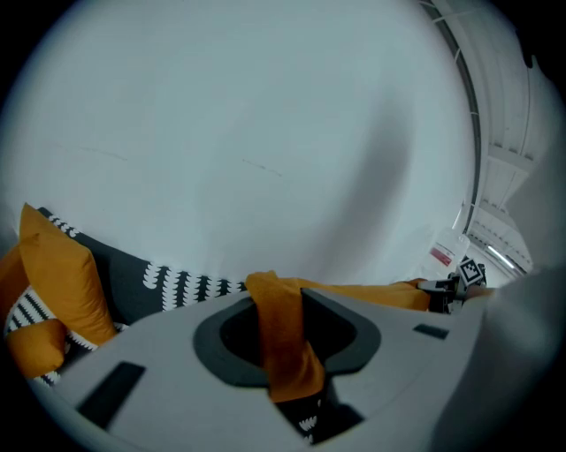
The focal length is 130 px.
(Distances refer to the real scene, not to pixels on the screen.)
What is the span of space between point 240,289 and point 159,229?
29.7 cm

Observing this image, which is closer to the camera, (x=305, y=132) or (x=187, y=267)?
(x=305, y=132)

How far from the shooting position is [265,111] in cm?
22.8

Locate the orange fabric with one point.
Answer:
(283, 349)

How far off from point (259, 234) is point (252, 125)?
0.870 feet

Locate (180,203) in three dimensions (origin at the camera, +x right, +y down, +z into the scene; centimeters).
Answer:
(-24.0, -5.1, 26.4)

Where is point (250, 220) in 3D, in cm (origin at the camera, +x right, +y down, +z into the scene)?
(-8.5, -1.3, 33.5)

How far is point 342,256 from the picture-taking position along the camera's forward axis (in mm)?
516

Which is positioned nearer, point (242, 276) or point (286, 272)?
point (242, 276)

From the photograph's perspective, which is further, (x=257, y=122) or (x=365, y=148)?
(x=365, y=148)

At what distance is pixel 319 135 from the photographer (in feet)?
0.917

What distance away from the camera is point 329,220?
40.6 cm

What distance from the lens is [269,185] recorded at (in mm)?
307

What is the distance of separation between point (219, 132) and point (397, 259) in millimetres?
1111

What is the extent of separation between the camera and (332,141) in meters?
0.293

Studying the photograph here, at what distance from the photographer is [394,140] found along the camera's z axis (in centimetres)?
33.0

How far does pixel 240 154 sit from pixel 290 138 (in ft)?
0.379

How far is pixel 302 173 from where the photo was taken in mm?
314
